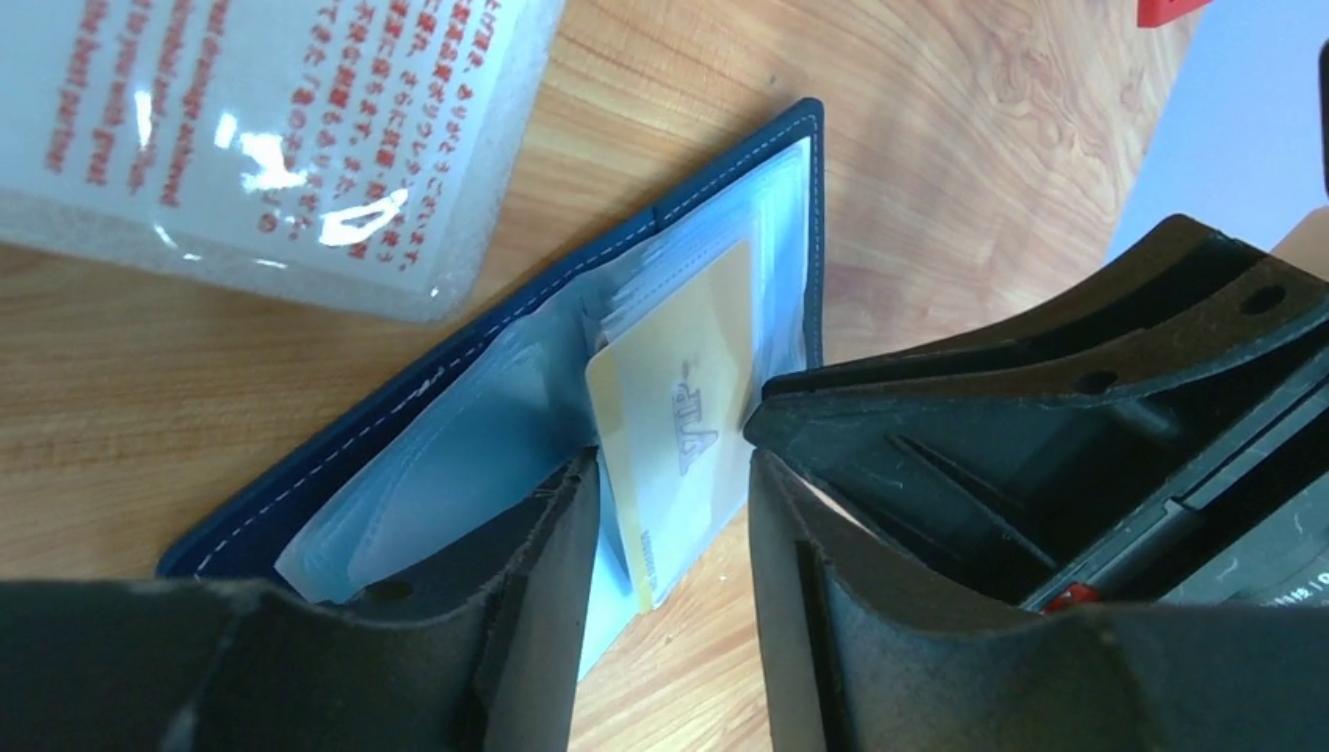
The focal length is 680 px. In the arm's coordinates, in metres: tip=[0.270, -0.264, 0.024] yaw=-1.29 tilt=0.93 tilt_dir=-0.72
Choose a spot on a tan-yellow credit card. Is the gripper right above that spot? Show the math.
Tan-yellow credit card: at (671, 384)
Spot straight below the gripper: (650, 452)
Error right in the image ≈ 0.006 m
Error up in the image ≈ 0.015 m
Image right, in the arm's axes = (cos(yaw), sin(yaw)) = (cos(-1.29), sin(-1.29)) = (0.277, -0.961)
Image up, in the arm's axes = (-sin(yaw), cos(yaw)) = (0.961, 0.277)
Move = error right × image right + error up × image up = 0.006 × (0.277, -0.961) + 0.015 × (0.961, 0.277) = (0.016, -0.002) m
Target = tip + move = (0.270, -0.264) + (0.016, -0.002) = (0.286, -0.266) m
Length of the move = √(0.016² + (-0.002)²) = 0.016 m
Lined up (within 0.02 m)? 0.016 < 0.02, so yes
